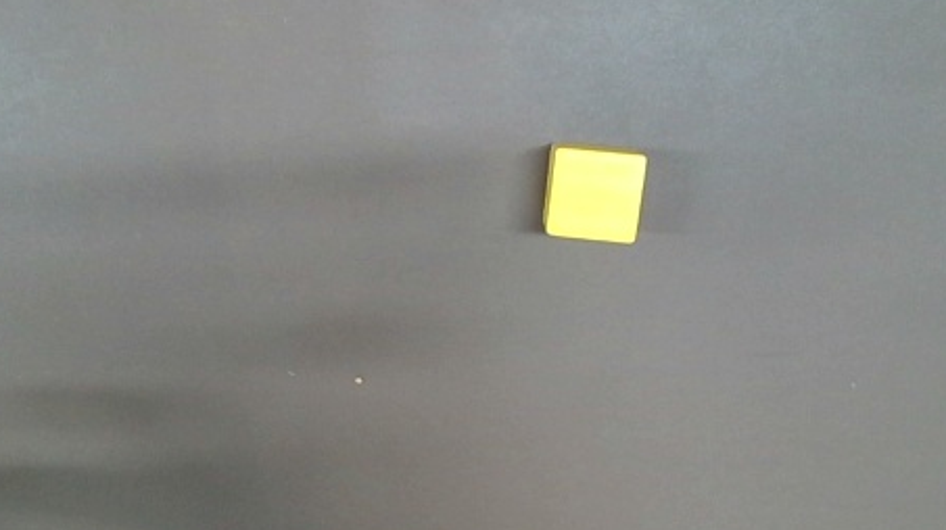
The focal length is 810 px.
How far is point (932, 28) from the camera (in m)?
0.45
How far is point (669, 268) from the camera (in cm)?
49.4
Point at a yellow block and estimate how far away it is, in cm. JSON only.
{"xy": [594, 186], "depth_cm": 44.4}
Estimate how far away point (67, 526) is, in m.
0.58
